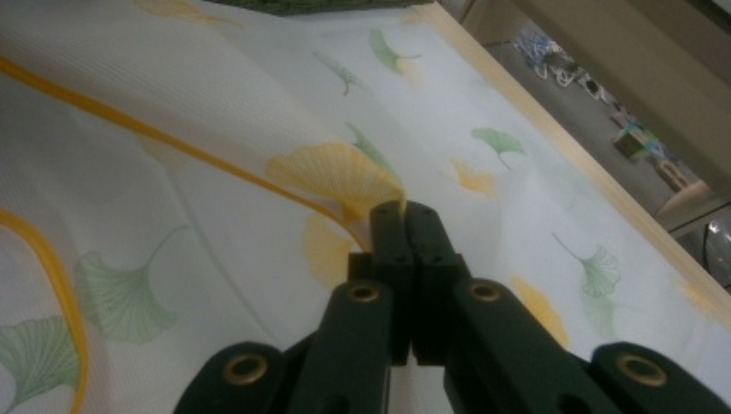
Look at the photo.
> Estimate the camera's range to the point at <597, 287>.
roughly 11.5 in
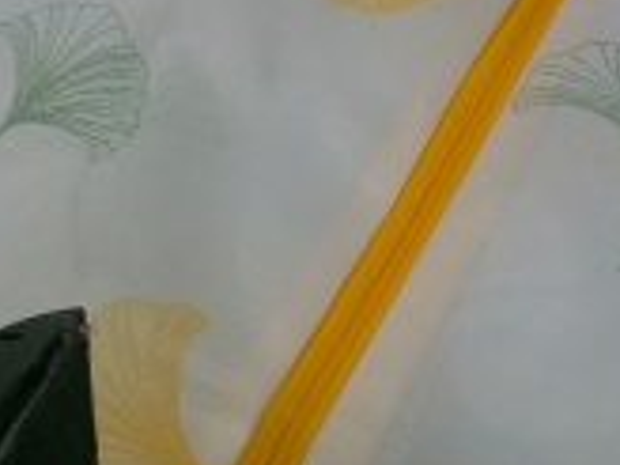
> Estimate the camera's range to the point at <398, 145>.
roughly 7.4 in
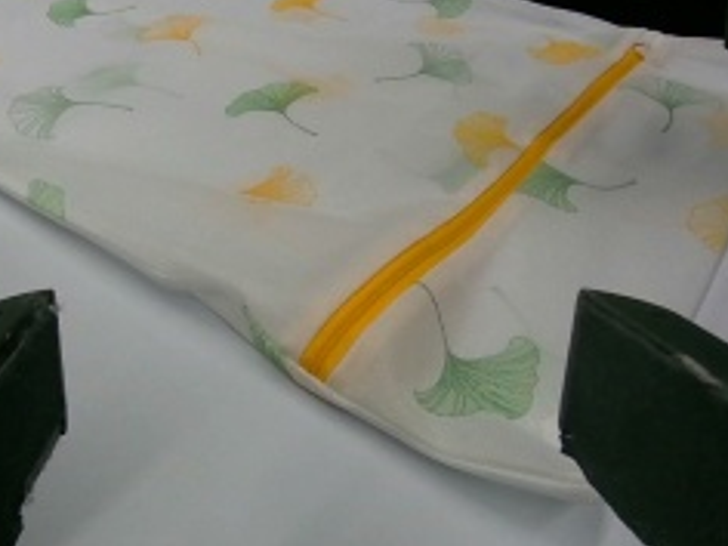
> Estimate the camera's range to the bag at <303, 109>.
roughly 15.1 in
